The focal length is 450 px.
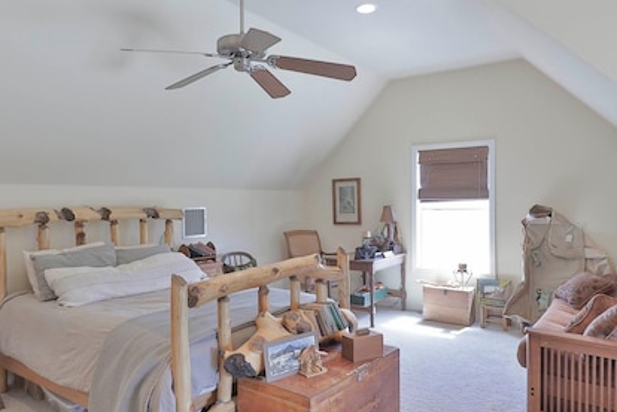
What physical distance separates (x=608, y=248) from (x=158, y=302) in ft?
13.6

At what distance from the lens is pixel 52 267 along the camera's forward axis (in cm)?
332

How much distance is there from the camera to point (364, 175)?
5.84 m

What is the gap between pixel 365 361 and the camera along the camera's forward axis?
2441 mm

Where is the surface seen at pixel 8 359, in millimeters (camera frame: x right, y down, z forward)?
(-2090, 1062, 3135)

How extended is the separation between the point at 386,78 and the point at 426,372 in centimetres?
343

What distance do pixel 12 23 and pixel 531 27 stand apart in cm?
308

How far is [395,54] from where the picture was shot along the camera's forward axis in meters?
4.53

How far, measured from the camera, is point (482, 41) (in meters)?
4.13

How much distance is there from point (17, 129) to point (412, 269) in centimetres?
427

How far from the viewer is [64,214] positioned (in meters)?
3.75

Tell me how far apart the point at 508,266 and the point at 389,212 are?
1.45 m

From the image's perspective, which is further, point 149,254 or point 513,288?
point 513,288

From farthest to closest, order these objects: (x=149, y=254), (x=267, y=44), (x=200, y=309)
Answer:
1. (x=149, y=254)
2. (x=200, y=309)
3. (x=267, y=44)

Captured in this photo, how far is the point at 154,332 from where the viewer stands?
2.38 meters

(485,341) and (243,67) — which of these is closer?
(243,67)

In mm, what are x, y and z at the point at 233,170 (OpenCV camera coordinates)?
(-862, -401, 5147)

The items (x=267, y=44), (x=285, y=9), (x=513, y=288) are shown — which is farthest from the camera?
(x=513, y=288)

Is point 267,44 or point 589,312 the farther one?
point 589,312

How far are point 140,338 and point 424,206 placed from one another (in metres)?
3.90

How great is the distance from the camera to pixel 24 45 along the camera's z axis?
270 centimetres

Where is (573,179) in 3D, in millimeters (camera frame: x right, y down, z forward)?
(2650, -262, 4528)

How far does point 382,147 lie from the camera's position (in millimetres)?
5691
